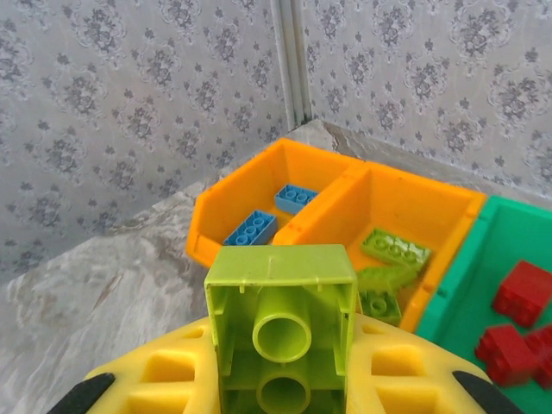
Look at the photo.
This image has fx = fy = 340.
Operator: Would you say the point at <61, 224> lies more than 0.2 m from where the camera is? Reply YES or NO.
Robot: YES
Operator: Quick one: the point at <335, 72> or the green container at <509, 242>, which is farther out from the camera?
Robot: point at <335, 72>
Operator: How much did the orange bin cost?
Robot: I can't tell its price from the photo.
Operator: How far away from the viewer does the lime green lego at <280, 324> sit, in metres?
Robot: 0.080
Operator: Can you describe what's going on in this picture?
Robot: A yellow gripper holds a lime green toy brick up close, with orange and green bins of blue, green and red bricks behind it on a marbled surface against patterned wallpaper.
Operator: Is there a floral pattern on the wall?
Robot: Yes, there is.
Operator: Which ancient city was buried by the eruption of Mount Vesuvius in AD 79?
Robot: Pompeii was buried by that eruption, along with nearby towns such as Herculaneum.
